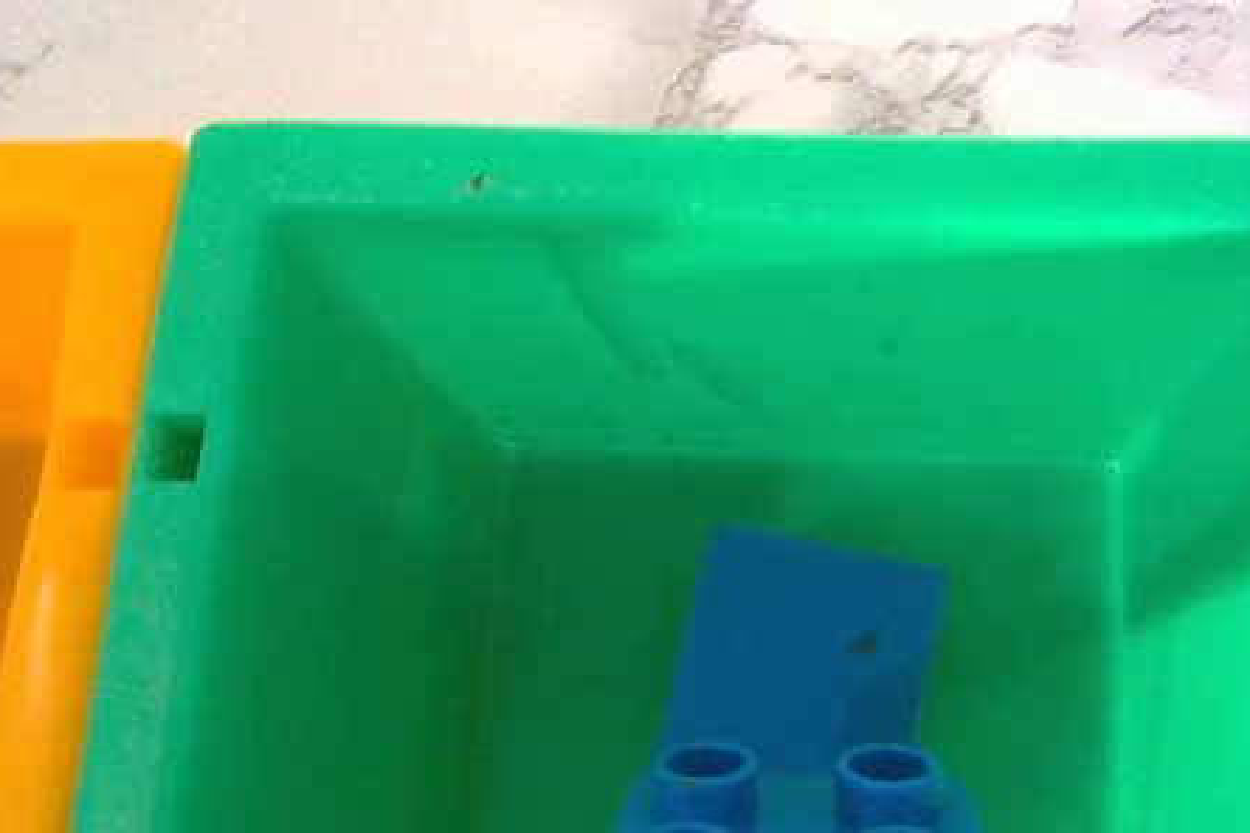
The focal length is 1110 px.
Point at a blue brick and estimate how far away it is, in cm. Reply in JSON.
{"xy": [806, 645], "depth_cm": 13.9}
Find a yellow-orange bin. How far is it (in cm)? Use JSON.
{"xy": [26, 249], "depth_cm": 11.9}
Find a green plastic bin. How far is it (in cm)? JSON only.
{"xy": [477, 370], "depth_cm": 14.8}
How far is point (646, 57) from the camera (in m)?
0.202
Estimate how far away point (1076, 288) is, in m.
0.115
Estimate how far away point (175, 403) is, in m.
0.106
